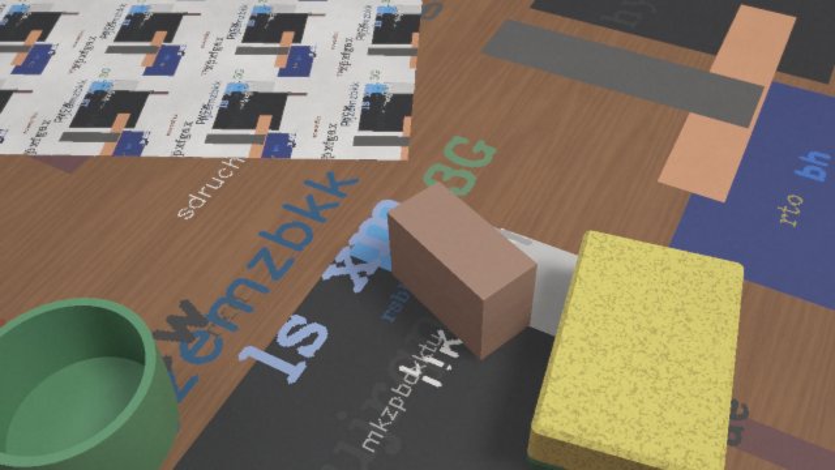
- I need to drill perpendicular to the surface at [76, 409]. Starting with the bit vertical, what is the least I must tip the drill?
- 0 deg
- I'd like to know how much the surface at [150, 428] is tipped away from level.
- 89 deg
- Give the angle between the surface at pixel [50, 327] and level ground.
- 90 deg
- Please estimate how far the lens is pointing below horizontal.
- 48 deg
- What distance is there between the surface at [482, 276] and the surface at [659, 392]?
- 0.073 m
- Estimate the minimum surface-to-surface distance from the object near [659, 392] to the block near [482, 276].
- 0.013 m
